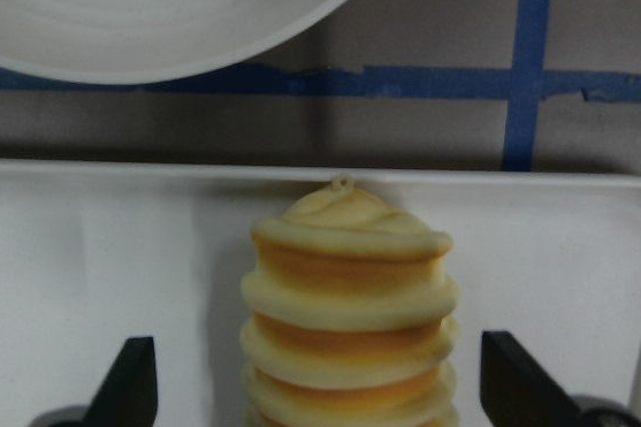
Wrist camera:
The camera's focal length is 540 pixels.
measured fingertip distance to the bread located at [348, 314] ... 2.6 centimetres
